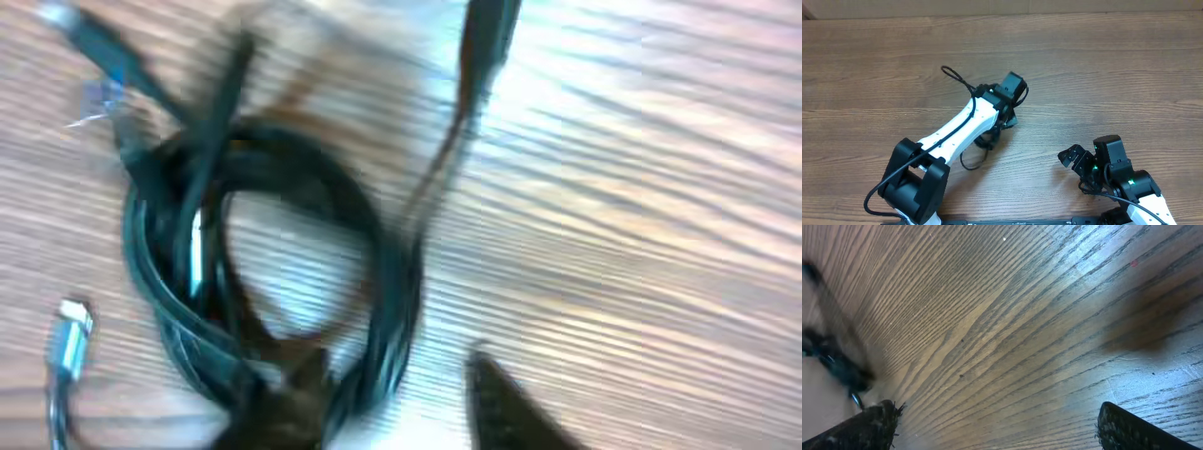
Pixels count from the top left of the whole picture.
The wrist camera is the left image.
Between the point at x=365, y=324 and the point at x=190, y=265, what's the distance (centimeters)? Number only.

6.9

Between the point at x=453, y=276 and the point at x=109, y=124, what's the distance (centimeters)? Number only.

13.5

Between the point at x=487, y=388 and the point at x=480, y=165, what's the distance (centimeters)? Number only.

9.0

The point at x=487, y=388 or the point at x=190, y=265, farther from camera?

point at x=190, y=265

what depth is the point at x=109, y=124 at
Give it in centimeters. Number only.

14.0

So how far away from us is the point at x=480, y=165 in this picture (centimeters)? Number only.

14.5

